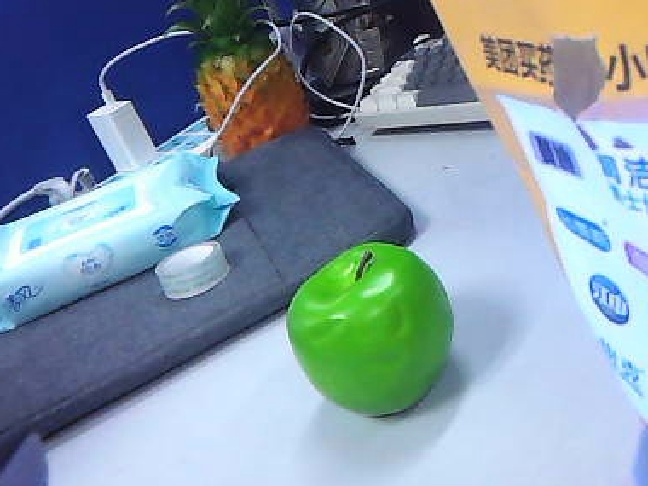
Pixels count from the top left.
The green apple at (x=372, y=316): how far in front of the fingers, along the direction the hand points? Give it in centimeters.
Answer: Around 20.0 centimeters
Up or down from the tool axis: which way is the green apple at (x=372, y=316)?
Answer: Down
